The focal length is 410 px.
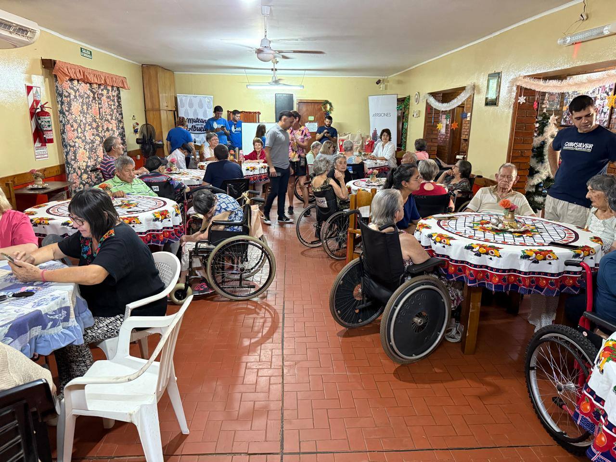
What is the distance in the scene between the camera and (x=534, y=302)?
3.14m

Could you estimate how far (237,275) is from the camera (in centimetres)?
395

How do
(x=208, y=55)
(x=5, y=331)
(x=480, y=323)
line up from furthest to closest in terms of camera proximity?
(x=208, y=55) > (x=480, y=323) > (x=5, y=331)

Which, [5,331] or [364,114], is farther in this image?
[364,114]

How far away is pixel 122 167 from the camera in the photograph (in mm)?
4137

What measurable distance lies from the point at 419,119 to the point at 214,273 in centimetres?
782

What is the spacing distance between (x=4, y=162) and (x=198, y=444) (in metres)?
4.98

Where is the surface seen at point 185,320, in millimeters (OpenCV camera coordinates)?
(-1024, 747, 3389)

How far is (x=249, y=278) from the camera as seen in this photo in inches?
166

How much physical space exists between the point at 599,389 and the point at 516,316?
2.25 metres

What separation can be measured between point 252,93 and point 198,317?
10.4 metres

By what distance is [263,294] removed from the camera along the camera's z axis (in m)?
3.91

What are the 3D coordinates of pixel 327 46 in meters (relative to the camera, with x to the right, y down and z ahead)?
(0.34, -3.31, 7.32)

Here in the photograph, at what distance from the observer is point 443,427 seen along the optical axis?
7.38 ft

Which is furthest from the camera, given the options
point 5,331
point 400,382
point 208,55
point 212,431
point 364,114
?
point 364,114

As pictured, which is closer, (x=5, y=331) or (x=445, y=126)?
(x=5, y=331)

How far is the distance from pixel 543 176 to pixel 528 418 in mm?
4531

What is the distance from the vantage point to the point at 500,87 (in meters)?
6.07

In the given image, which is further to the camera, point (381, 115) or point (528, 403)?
point (381, 115)

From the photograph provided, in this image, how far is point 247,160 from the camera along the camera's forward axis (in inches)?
326

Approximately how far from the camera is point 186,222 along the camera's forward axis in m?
5.16

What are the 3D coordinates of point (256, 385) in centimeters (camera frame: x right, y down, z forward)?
(-33, 98, 260)

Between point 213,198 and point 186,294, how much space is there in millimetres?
907
